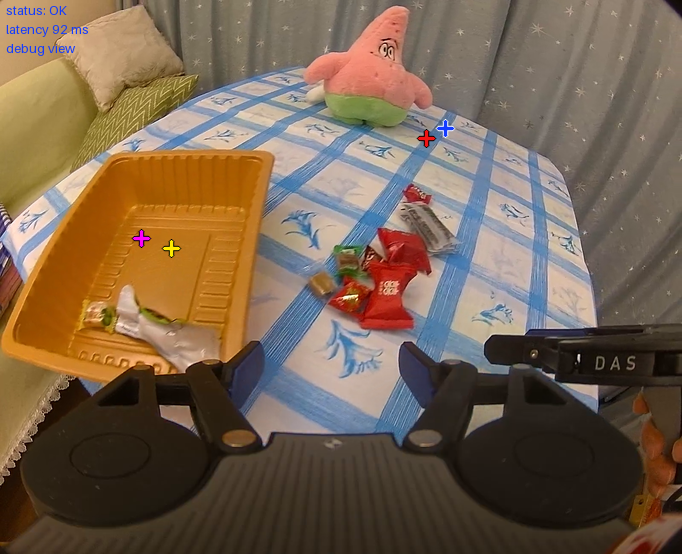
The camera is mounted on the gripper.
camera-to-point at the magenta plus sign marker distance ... 31.1 centimeters
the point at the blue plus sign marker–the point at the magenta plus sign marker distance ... 63.4 centimeters
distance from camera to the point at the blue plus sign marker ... 63.1 centimeters
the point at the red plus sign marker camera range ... 56.5 centimeters
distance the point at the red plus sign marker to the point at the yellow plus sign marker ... 49.7 centimeters
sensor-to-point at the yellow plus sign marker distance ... 30.9 centimeters
